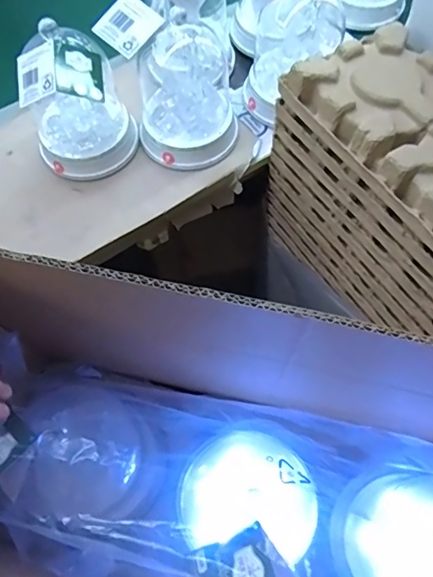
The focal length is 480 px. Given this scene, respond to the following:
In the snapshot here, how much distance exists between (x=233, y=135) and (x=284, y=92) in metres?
0.126

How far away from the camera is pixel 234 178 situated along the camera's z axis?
738 millimetres

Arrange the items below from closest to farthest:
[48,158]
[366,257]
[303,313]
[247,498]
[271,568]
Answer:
1. [303,313]
2. [271,568]
3. [247,498]
4. [366,257]
5. [48,158]

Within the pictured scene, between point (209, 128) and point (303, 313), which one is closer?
point (303, 313)

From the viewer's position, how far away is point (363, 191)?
0.600 meters

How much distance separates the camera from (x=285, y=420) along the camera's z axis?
532mm

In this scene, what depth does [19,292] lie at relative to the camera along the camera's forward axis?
18.24 inches

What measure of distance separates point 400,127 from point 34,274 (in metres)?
0.442

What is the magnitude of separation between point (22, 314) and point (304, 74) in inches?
17.46

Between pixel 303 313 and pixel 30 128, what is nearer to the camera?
pixel 303 313

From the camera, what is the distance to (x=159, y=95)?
0.733 m

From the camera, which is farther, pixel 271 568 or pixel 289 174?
pixel 289 174

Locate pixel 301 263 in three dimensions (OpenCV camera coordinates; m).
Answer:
(0.151, -0.044, 0.853)

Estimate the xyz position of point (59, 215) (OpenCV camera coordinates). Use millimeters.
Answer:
(-238, -111, 723)

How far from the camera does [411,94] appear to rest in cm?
59.1

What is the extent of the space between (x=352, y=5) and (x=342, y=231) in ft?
1.548

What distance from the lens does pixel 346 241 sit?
2.220ft

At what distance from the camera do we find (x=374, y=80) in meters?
0.607

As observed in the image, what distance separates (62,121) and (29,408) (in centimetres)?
46.4

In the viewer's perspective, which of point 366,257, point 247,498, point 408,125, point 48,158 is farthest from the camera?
point 48,158

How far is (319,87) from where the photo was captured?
0.604 m

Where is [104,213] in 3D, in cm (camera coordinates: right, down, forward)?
(-16.6, -11.1, 70.9)

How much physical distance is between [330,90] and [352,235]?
191mm
